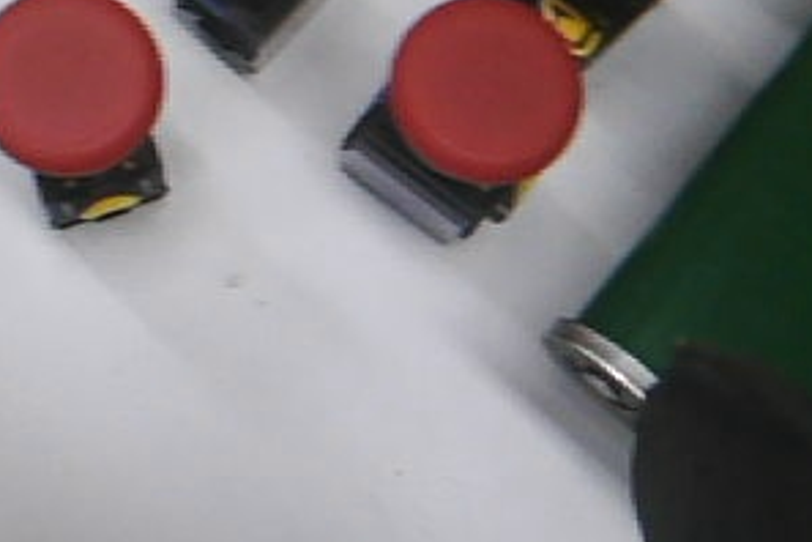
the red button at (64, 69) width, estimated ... 0.038 m
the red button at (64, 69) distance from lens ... 0.260 m
